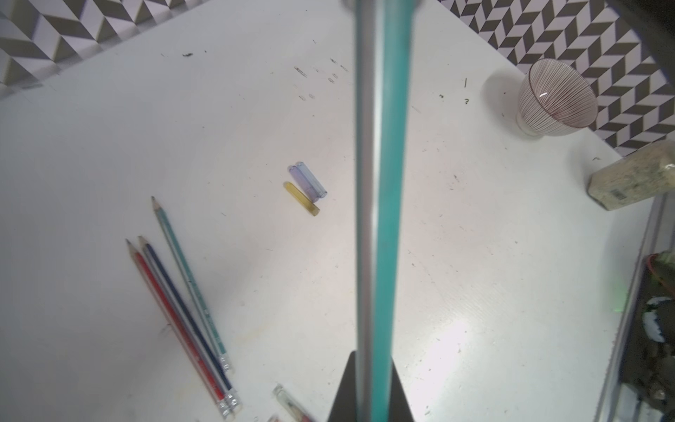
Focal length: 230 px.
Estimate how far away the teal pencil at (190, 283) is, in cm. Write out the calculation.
True span ≈ 17.9 cm
Endpoints: (155, 198), (227, 370)
Span in the image = √((227 − 155)² + (370 − 198)²) = 186 px
Distance = focal length × true span / span in the image = 230 × 17.9 / 186 = 22.1 cm
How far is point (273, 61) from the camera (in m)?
0.328
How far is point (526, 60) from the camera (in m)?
0.467
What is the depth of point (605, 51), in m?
0.393
